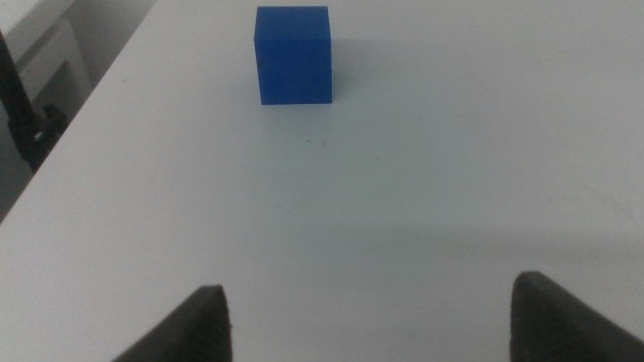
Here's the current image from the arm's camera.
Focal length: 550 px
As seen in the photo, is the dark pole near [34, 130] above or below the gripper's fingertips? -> above
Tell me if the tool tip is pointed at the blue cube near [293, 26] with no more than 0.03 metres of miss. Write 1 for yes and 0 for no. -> 0
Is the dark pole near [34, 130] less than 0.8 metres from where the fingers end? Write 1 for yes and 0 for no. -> 1
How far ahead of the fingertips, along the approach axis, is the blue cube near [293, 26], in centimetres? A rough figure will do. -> 29
